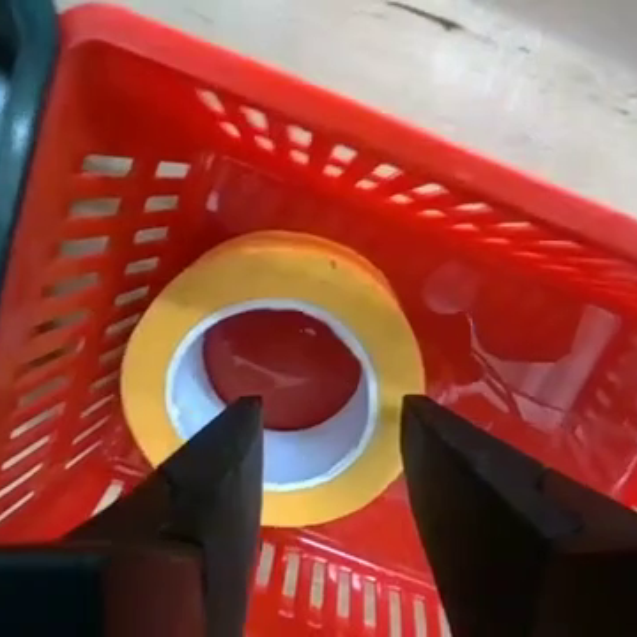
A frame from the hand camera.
Is the gripper to the left of the yellow tape roll at (275, 374) in the image? Yes or no?
no
From the fingertips, how far forward (along the gripper axis) is the yellow tape roll at (275, 374)?
1 inch
